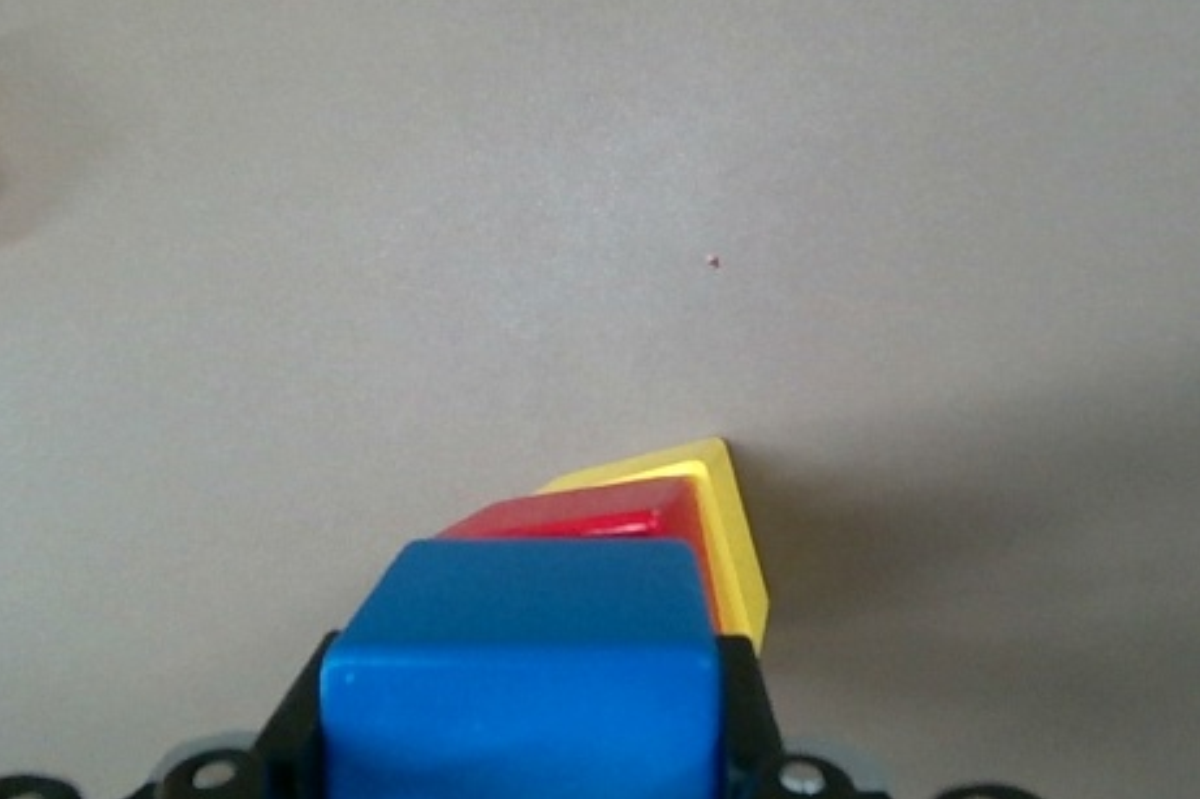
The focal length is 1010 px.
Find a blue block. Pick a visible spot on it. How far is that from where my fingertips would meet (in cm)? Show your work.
Where the fingertips would meet: pixel (544, 690), depth ≈ 16.4 cm
Blue block: pixel (519, 690), depth ≈ 12.8 cm
Ahead = object depth - fingertip depth = 12.8 - 16.4 = -3.6 cm
Right of the fingertips ≈ -0.1 cm
Down from the fingertips ≈ -1.3 cm
Total distance = √(ahead² + right² + down²) = √((-3.6)² + (-0.1)² + (-1.3)²) = 3.8 cm
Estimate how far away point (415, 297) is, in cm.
30.1
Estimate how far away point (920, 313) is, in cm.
27.1
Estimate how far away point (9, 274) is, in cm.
33.0
